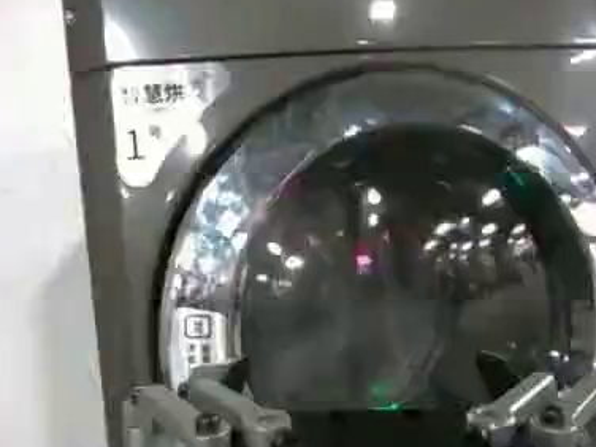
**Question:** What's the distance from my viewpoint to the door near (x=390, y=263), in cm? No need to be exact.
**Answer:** 63

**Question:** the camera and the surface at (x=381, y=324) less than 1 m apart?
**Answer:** Yes.

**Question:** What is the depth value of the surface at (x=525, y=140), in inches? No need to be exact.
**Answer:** 24

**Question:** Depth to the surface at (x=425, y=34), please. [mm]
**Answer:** 623

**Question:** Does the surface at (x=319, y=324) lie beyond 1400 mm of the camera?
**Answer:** No.

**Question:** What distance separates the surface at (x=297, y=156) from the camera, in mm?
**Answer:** 588

